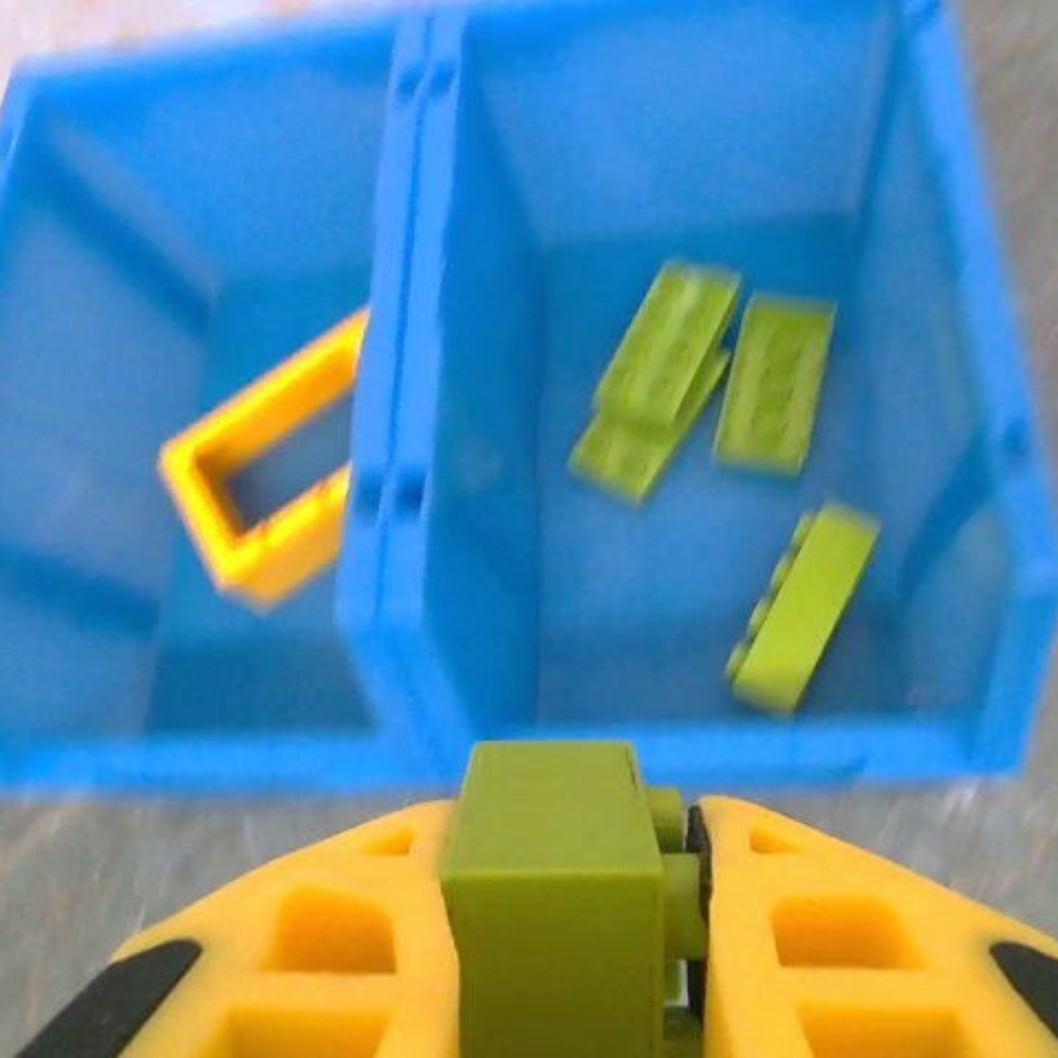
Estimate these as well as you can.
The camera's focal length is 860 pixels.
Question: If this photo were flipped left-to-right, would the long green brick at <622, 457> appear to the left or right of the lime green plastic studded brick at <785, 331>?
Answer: right

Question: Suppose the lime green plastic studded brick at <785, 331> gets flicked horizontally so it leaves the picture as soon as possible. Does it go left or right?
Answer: right

